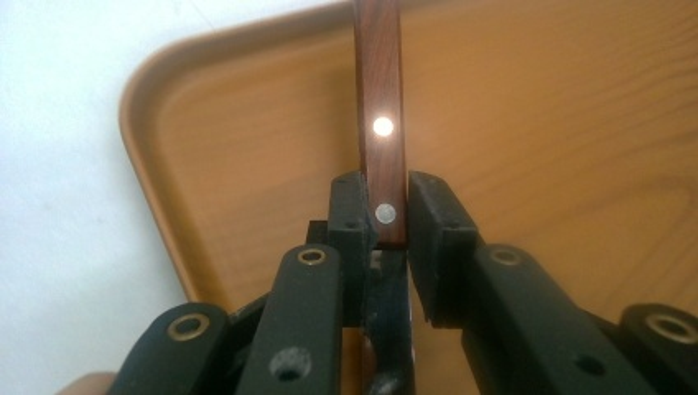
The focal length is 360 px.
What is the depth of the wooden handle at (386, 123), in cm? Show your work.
Physical size ≈ 1.2 cm
Edges: (360, 125), (402, 123)
Size in the image = √((402 - 360)² + (125 - 123)²) = 42 px
Distance = focal length · physical size / size in the image = 360 · 1.2 / 42 = 10.3 cm
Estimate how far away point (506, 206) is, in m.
0.15
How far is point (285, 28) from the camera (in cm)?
14.7
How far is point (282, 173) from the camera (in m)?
0.13
